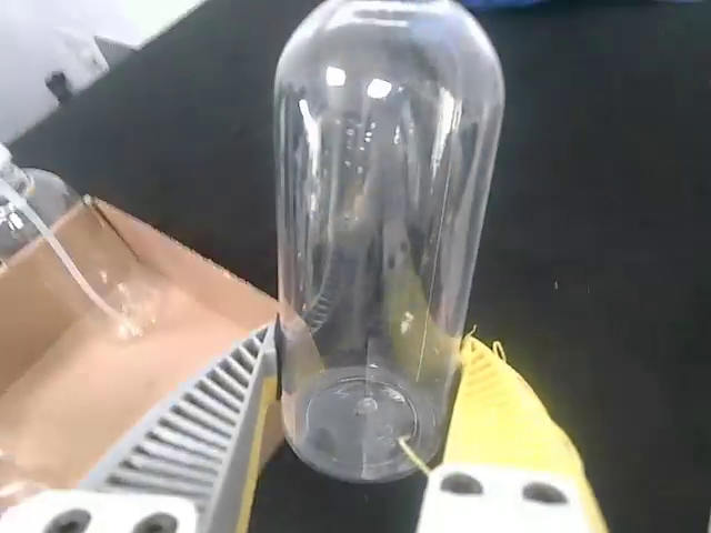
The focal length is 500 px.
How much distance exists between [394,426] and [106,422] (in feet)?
0.645

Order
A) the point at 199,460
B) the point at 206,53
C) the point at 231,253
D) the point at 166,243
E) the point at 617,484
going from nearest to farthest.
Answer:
the point at 199,460, the point at 617,484, the point at 166,243, the point at 231,253, the point at 206,53

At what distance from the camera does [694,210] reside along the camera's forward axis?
248 mm

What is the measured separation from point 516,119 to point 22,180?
0.267m

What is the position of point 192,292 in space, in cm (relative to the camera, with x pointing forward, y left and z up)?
(27.3, 8.1, -1.8)

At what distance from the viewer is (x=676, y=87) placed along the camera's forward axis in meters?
0.303

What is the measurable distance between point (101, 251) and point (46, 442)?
0.099 metres

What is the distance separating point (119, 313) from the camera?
274 mm

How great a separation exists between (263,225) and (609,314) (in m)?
0.195

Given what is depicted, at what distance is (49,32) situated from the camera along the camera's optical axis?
1.165 m

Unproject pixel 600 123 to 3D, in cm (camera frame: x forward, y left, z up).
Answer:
(29.7, -15.1, 7.9)

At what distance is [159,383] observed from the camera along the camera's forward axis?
26.0cm

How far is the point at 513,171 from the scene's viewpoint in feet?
0.952

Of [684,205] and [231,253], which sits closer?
[684,205]

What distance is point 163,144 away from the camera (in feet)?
1.284

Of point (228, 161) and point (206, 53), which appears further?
point (206, 53)

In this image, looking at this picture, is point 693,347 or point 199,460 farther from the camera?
point 693,347

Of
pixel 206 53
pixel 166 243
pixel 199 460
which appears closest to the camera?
pixel 199 460

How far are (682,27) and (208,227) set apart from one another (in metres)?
0.341

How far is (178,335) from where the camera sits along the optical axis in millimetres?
276

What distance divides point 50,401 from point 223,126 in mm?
224

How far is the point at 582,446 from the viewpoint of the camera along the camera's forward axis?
19.8 cm

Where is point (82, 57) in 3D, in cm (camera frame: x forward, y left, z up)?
(117.0, 59.8, 46.7)
